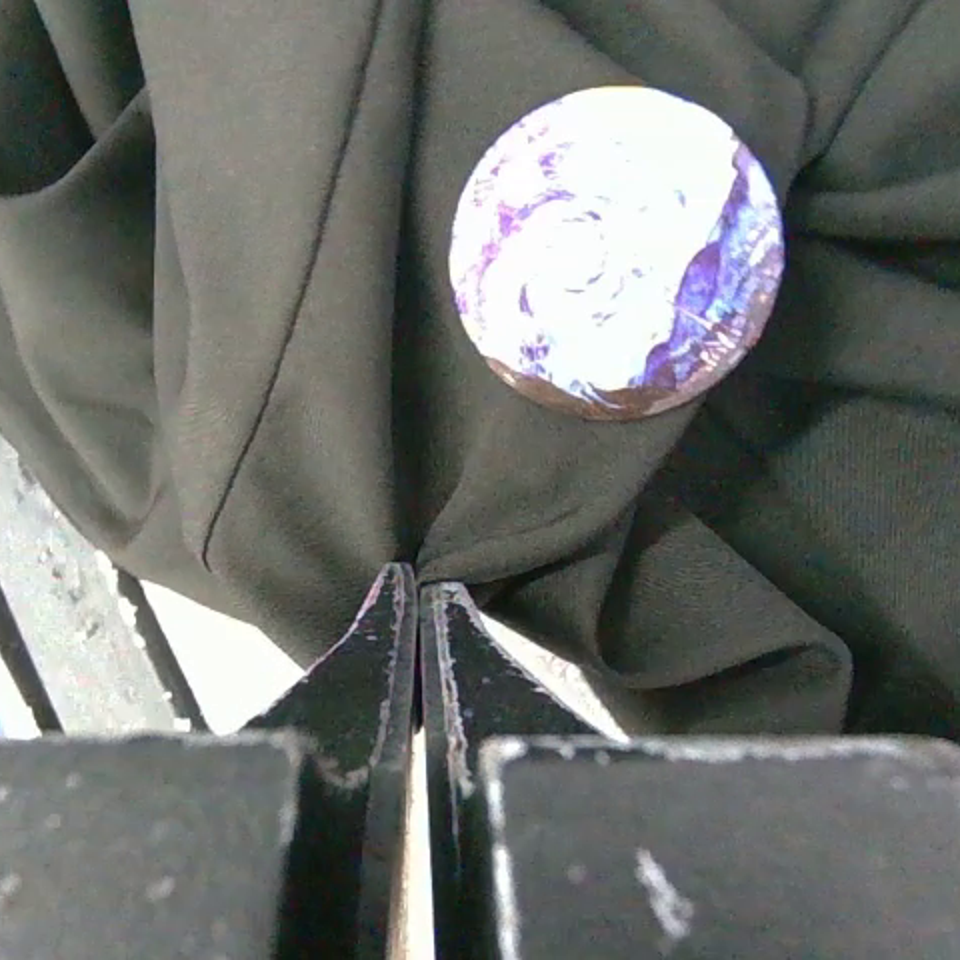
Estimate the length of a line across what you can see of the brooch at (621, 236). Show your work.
True size: about 4.3 cm
Edges: (565, 406), (668, 95)
Size in the image = sqrt((668 - 565)^2 + (406 - 95)^2) = 328 px
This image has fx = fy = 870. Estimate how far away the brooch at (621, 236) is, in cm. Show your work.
Distance = focal length * true size / size in the image = 870 * 4.3 / 328 = 11.4 cm
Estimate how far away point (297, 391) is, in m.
0.15
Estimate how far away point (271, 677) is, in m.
0.20
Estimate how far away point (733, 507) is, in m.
0.15
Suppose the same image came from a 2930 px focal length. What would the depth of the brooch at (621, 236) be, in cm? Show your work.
Distance = focal length * true size / size in the image = 2930 * 4.3 / 328 = 38.4 cm
